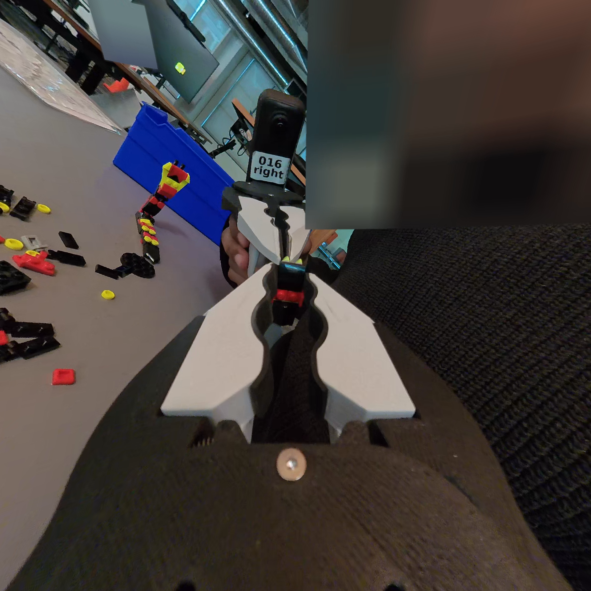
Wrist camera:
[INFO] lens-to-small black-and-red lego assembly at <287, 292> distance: 15 cm
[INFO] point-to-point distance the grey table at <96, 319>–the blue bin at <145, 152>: 34 cm
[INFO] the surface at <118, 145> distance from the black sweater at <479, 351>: 64 cm
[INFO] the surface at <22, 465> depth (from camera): 10 cm
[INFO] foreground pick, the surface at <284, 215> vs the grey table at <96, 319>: the grey table at <96, 319>
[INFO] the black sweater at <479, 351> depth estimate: 15 cm
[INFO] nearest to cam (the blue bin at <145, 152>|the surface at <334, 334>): the surface at <334, 334>
